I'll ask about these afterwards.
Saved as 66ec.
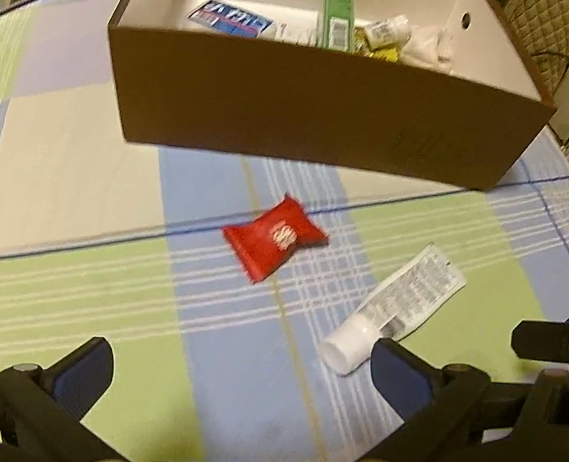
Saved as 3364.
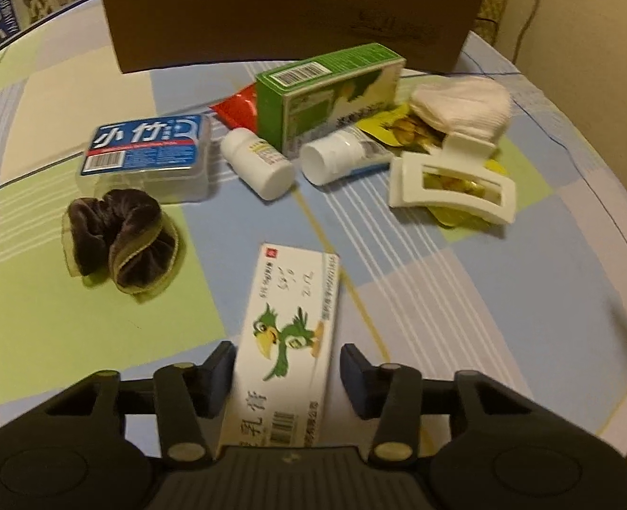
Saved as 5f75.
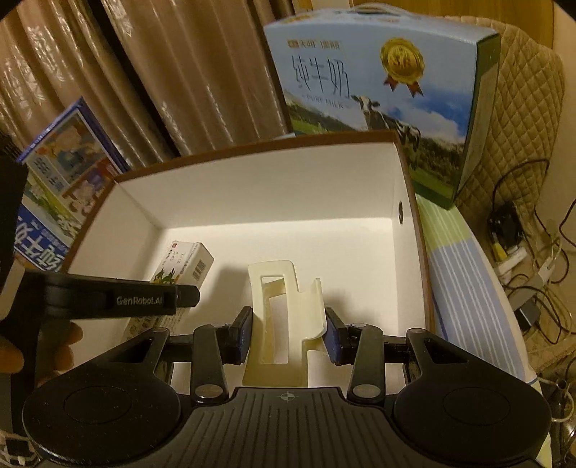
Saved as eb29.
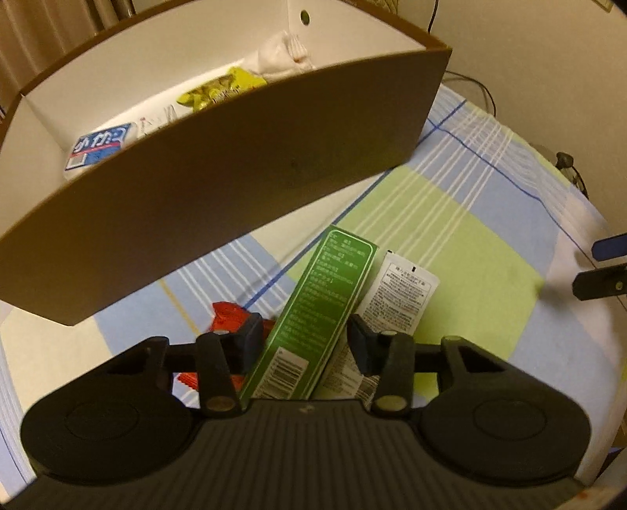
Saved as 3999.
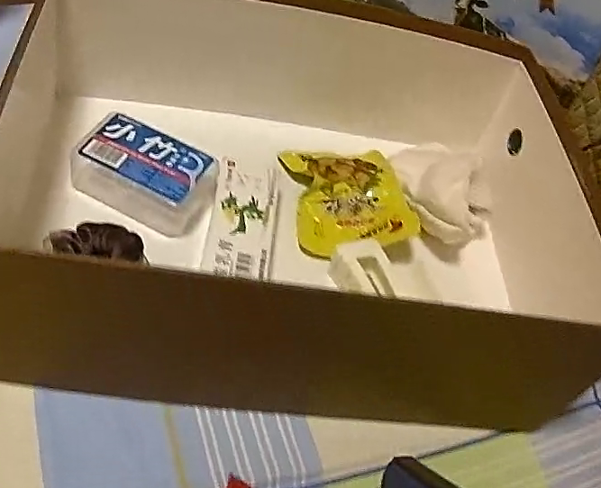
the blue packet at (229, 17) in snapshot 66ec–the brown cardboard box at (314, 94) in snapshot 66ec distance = 7.0 in
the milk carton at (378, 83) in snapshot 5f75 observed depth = 8.9 in
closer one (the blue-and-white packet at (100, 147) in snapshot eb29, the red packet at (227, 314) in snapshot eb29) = The red packet
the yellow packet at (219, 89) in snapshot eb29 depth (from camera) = 10.3 in
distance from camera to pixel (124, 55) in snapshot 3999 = 17.8 in
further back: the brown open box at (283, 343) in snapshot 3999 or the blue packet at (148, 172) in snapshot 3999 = The blue packet
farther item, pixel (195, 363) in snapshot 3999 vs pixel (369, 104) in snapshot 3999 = Pixel (369, 104) in snapshot 3999
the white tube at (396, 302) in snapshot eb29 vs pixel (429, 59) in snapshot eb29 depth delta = 1.9 in
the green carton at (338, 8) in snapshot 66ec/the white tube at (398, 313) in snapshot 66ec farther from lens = The green carton
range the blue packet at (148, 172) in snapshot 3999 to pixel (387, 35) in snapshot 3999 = 7.6 in
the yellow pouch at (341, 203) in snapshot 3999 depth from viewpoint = 17.8 in
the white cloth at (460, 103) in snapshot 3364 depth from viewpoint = 8.4 in
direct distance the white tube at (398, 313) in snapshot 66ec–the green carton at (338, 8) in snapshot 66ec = 11.1 in
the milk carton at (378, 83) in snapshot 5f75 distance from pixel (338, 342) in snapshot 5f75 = 9.9 in
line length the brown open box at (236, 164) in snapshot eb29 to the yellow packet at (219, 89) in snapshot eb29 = 6.9 in
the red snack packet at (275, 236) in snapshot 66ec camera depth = 12.3 in
